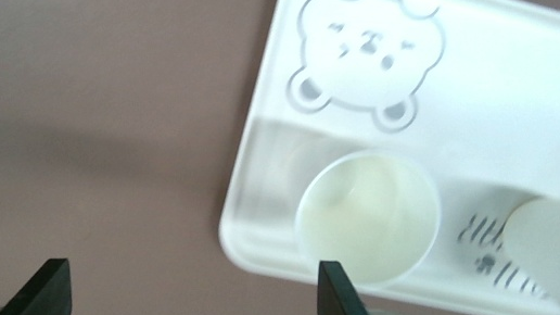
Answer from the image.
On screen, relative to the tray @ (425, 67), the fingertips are lower.
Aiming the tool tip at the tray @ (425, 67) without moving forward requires 15 cm to the right and 9 cm up.
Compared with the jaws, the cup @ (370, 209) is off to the right.
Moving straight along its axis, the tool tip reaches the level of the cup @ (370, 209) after 12 cm.
